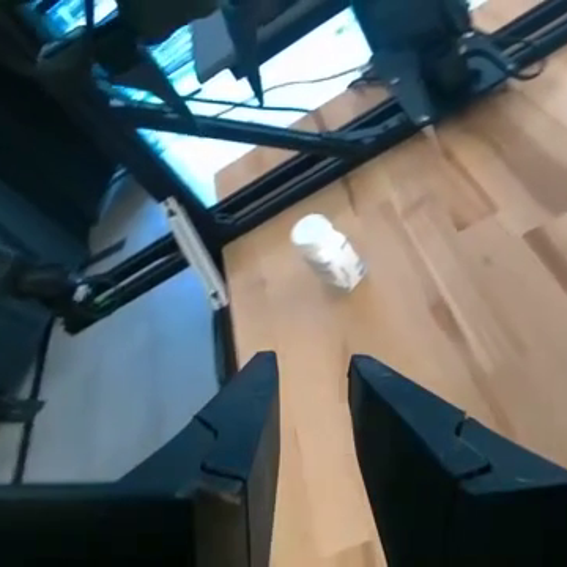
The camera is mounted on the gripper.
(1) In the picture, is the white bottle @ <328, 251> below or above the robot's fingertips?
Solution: above
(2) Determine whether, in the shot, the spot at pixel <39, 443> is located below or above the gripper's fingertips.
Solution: below
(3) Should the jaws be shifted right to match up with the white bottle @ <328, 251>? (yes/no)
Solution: yes
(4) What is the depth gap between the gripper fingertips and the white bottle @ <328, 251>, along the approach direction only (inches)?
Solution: 15.4 in
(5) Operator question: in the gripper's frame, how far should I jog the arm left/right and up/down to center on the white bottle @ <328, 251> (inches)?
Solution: 1.7 in right, 3.6 in down
